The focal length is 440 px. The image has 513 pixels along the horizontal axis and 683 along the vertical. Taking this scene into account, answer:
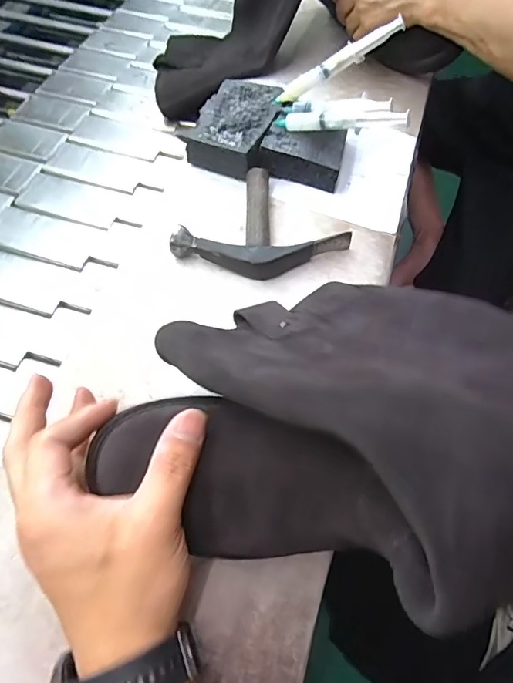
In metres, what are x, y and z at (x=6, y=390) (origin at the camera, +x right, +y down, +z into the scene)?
(-0.228, 0.049, 0.434)

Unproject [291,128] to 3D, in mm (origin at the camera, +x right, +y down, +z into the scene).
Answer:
(45, -228, 487)

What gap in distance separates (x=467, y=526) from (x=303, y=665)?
21.5cm

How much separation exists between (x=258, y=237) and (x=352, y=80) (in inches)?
12.83

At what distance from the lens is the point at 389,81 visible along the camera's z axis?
0.603m

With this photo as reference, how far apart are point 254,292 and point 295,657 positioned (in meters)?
0.288

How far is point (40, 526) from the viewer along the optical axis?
22.4 cm

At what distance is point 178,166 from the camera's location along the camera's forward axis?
0.587 meters

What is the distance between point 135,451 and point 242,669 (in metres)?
0.155

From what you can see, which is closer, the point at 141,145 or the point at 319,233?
the point at 319,233

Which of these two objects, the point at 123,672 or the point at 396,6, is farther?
the point at 396,6

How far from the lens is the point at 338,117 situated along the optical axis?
457mm

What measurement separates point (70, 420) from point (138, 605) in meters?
0.109

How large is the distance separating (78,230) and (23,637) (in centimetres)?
41.3

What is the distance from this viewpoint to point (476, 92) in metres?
0.776

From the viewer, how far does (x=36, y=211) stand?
1.842 feet

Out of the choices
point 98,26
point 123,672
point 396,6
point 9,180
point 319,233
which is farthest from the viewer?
point 98,26

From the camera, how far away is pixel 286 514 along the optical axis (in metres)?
0.243

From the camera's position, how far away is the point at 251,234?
42.7cm

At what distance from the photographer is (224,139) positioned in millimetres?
489

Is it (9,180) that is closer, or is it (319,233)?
(319,233)

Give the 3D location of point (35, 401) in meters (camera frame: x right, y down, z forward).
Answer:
(-0.133, 0.039, 0.286)

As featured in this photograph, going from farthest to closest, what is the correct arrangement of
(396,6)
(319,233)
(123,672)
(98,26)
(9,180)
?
(98,26)
(9,180)
(396,6)
(319,233)
(123,672)
